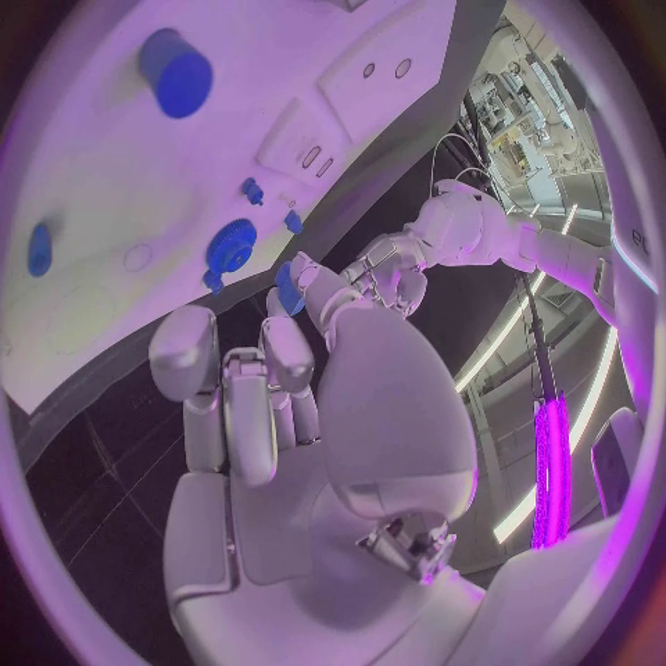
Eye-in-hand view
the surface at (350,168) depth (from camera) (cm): 24.3
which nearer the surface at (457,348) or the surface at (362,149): surface at (362,149)
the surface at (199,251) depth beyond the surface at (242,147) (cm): 5.0
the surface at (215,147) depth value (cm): 8.2
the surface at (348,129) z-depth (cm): 14.9
